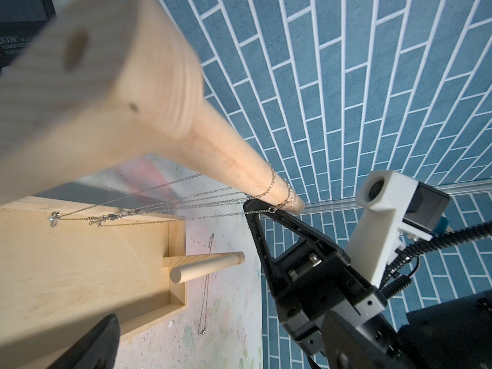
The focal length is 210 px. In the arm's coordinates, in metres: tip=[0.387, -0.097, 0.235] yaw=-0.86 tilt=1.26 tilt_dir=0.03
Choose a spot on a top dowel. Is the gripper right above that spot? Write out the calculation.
Top dowel: pixel (228, 160)
Going straight down, the gripper lands at: (6, 299)
Error right in the picture: about -0.039 m (measured in the arm's xy plane; from this camera angle, the point appears right of the landing spot)
Error up in the picture: about 0.050 m
Picture right, in the arm's axes = (cos(yaw), sin(yaw)) = (cos(-0.86), sin(-0.86)) = (0.652, -0.758)
Picture up, in the arm's axes = (-sin(yaw), cos(yaw)) = (0.758, 0.652)
Move = error right * picture right + error up * picture up = -0.039 * (0.652, -0.758) + 0.050 * (0.758, 0.652) = (0.012, 0.062) m
Target = tip + move = (0.387, -0.097) + (0.012, 0.062) = (0.399, -0.035) m
Length of the move = sqrt(0.012^2 + 0.062^2) = 0.063 m
Lined up (within 0.02 m)? 0.063 >= 0.02, so no
